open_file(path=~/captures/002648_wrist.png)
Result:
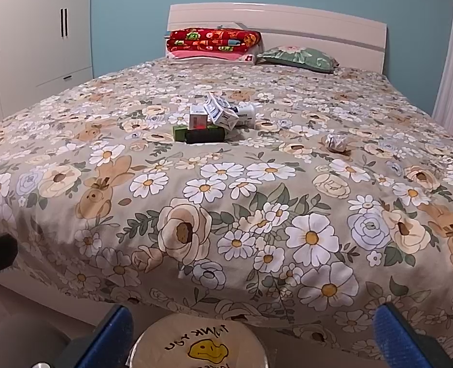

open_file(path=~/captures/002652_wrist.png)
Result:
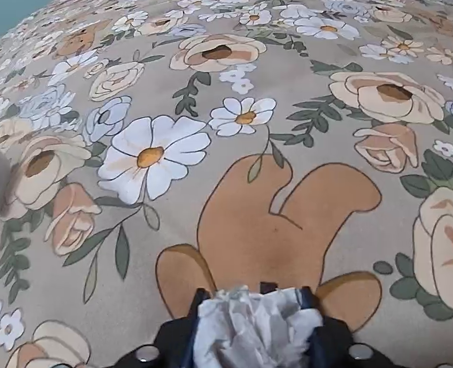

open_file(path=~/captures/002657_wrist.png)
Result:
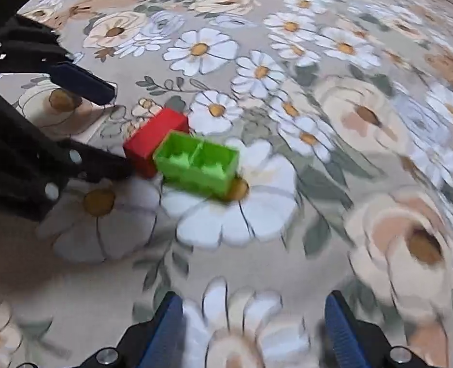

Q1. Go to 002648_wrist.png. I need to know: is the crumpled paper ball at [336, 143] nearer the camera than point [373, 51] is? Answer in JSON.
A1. {"answer": true}

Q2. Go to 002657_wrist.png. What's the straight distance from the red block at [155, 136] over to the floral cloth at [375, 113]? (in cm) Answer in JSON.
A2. {"answer_cm": 17}

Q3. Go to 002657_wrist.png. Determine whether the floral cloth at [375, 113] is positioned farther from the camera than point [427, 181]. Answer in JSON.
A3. {"answer": true}

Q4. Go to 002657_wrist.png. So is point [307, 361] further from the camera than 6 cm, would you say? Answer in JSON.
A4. {"answer": true}

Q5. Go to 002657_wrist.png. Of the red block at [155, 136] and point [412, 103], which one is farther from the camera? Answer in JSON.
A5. {"answer": "point [412, 103]"}

